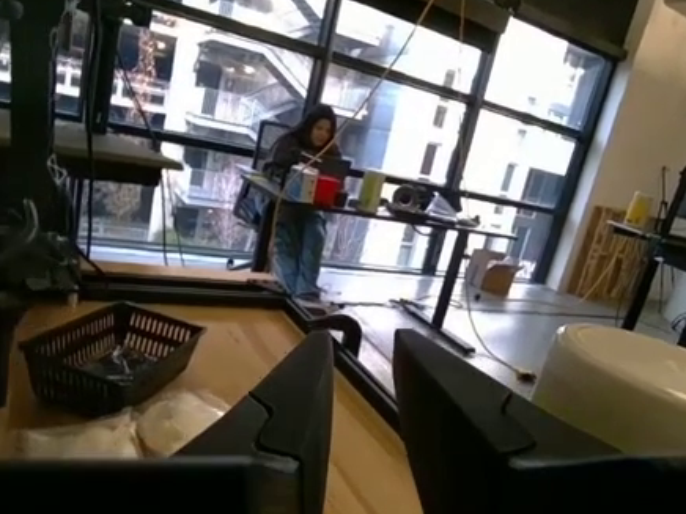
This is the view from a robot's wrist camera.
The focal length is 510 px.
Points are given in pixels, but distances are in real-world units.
Straight-line distance, the point at column 372, row 250 to the point at column 143, row 423: 12.1 feet.
Seen from the camera, the point at column 156, row 247 lies at a depth of 11.2 feet.
The estimated depth of the point at column 143, row 423 from the camera is 1.4 feet.
The estimated depth of the point at column 372, row 250 from the camera is 13.4 feet.
In camera coordinates, the point at column 167, row 417 has a depth of 1.4 feet.
Seen from the camera, the point at column 232, row 69 lies at a depth of 11.0 feet.
The point at column 217, row 32 has a depth from the camera of 10.7 feet.
